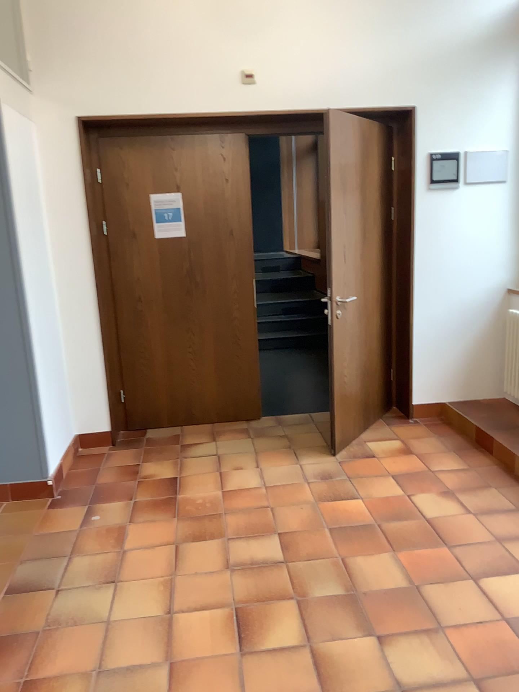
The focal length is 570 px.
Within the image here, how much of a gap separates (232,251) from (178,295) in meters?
0.50

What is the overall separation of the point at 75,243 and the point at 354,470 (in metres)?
2.29

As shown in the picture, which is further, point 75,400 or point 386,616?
point 75,400

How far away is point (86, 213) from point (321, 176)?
60.1 inches

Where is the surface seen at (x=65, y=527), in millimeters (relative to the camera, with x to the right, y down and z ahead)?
(-990, 966, 2930)

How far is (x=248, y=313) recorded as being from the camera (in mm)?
4262

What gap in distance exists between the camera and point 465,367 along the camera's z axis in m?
4.27

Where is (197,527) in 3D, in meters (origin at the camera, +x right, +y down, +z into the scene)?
(-0.31, 0.95, 2.88)

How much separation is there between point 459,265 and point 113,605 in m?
3.15

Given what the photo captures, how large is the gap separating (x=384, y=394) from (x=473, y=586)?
2.15 metres

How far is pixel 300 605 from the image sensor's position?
89.2 inches

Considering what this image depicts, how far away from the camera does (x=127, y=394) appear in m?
4.27

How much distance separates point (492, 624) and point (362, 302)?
2349 mm

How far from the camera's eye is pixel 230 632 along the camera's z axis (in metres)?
2.14

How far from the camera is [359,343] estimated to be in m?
3.97

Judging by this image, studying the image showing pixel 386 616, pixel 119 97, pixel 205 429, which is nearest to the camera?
pixel 386 616

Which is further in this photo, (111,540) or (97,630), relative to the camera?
(111,540)

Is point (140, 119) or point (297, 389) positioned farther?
point (297, 389)

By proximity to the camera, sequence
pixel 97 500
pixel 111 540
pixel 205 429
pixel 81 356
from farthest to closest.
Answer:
pixel 205 429
pixel 81 356
pixel 97 500
pixel 111 540

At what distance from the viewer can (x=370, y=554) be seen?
2588 millimetres

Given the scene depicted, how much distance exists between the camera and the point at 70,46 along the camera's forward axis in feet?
11.6

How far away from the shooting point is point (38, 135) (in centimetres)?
361

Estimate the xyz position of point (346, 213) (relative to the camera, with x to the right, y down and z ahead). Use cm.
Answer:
(54, -78, 356)
